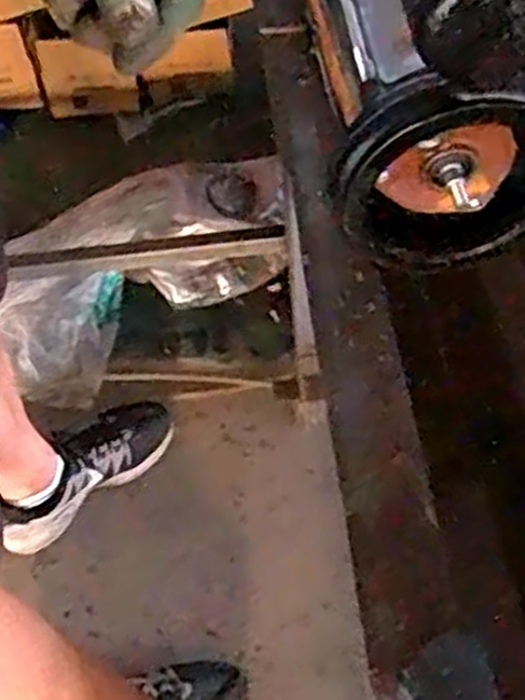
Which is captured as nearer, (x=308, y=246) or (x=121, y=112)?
(x=308, y=246)

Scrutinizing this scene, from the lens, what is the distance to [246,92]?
1.60 m

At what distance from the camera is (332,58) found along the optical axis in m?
0.47

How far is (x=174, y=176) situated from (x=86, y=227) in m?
0.16

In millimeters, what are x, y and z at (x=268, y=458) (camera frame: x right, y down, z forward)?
(8, 157, 1264)

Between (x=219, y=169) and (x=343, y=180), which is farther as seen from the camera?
(x=219, y=169)

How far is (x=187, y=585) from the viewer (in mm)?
1118

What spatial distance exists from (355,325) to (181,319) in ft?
3.22

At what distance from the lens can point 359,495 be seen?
0.39 m

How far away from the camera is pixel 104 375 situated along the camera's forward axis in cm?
134.4

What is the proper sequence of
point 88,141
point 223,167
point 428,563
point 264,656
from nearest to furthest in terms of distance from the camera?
point 428,563 < point 264,656 < point 223,167 < point 88,141

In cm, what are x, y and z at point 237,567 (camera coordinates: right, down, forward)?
(-3.4, 28.2, 113.8)

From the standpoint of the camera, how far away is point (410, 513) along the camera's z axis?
37.8 centimetres

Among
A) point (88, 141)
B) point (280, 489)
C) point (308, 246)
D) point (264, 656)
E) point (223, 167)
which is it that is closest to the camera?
point (308, 246)

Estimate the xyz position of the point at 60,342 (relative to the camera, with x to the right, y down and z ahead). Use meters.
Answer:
(-0.318, -0.013, 1.341)

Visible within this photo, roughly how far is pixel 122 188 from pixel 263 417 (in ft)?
1.39

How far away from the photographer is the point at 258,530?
1.21 m

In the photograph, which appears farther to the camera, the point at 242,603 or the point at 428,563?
the point at 242,603

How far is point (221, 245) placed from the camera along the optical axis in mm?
1304

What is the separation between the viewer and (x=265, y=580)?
3.811 feet

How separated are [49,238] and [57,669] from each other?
3.474 feet

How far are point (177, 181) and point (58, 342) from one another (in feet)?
1.05

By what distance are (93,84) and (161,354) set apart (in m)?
0.55
